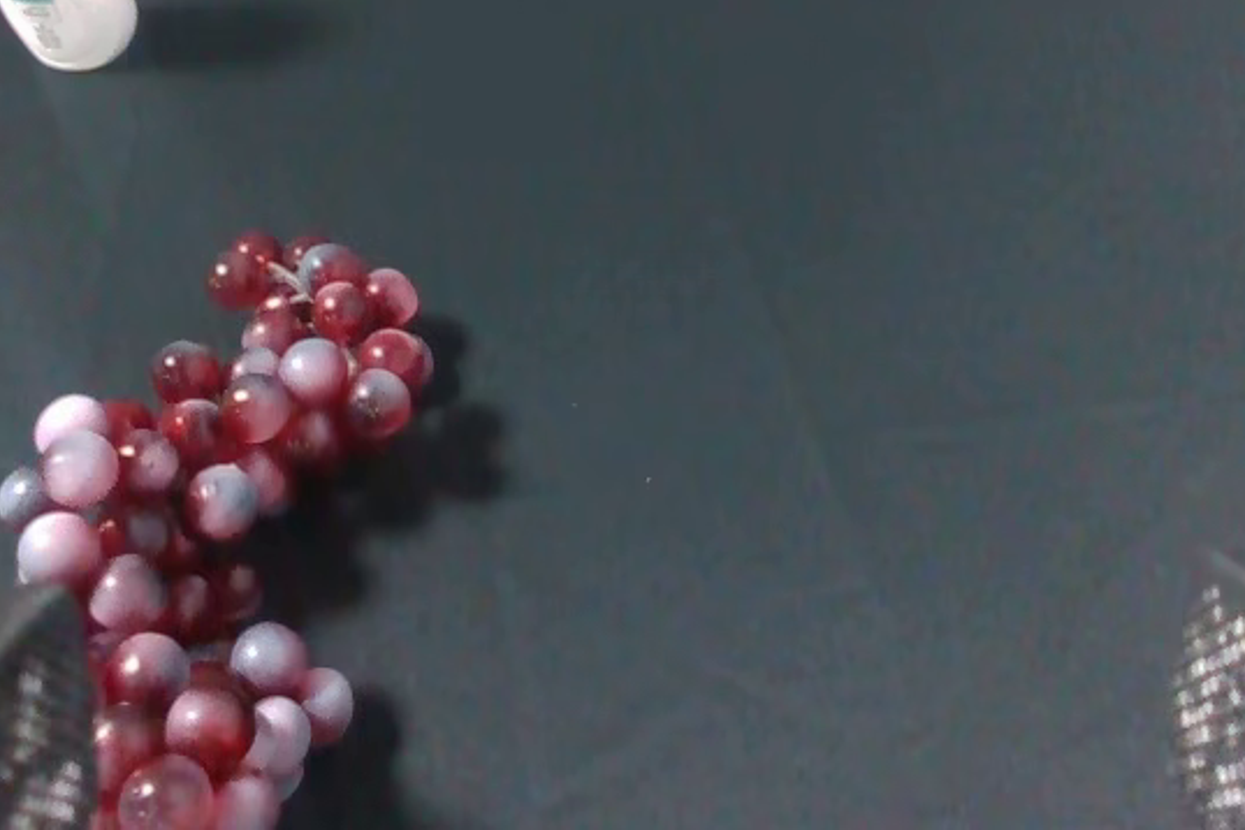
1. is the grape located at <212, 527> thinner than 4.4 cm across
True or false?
True.
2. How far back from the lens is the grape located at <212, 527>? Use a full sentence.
Measured from the camera, the grape located at <212, 527> is 0.376 m away.
